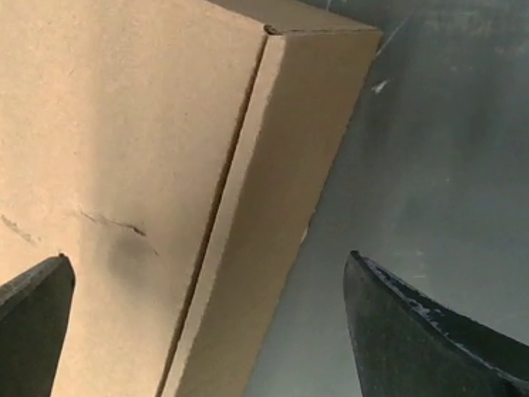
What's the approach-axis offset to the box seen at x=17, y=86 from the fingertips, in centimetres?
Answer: 4.5
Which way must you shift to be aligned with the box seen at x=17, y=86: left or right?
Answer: left
